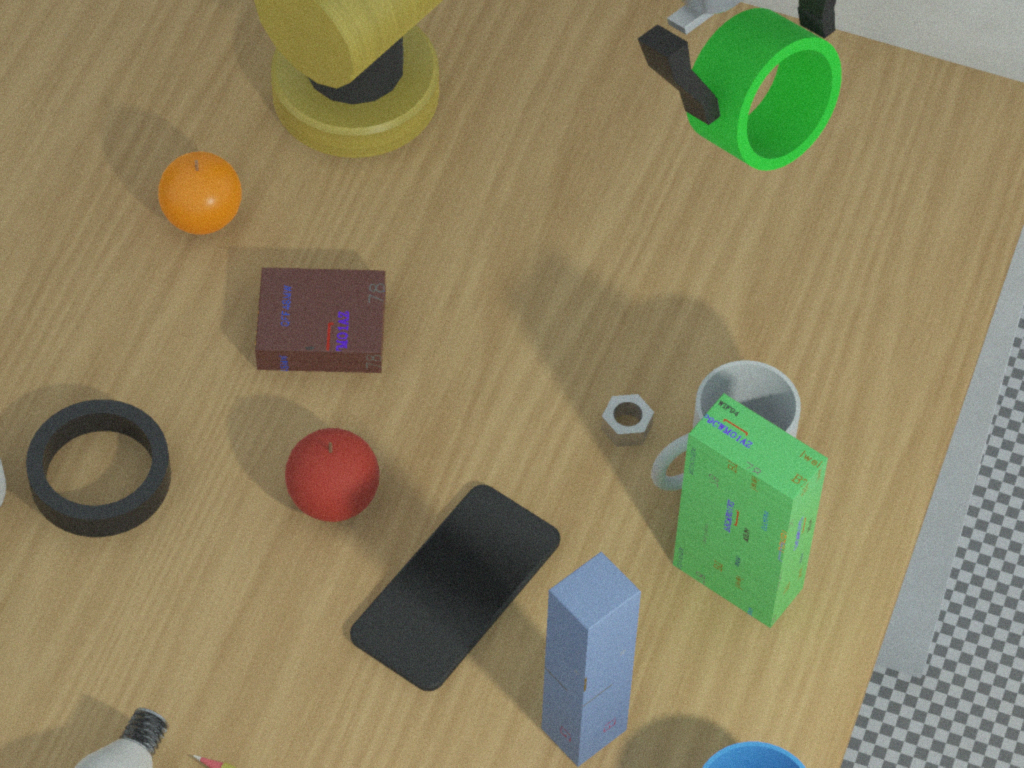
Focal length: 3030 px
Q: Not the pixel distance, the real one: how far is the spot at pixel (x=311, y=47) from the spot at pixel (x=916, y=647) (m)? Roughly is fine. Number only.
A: 1.1
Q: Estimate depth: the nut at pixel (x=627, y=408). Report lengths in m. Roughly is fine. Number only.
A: 2.2
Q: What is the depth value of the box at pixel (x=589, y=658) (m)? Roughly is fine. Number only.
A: 1.9
